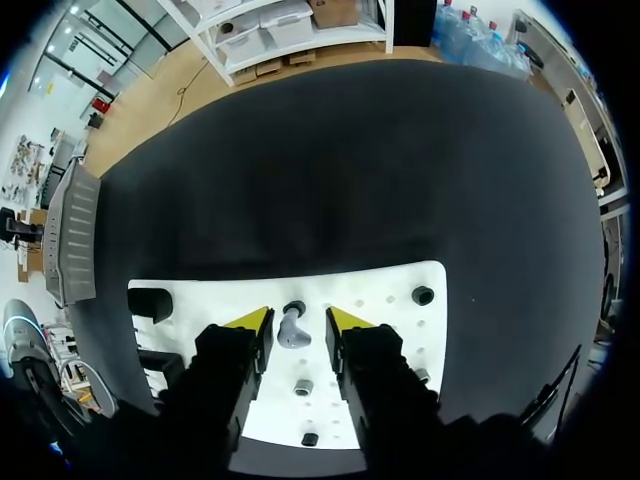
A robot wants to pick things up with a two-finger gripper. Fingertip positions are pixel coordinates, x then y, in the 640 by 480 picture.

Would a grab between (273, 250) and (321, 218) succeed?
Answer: No

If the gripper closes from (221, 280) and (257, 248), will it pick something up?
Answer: No

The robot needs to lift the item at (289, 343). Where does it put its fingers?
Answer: [[277, 334], [321, 304]]

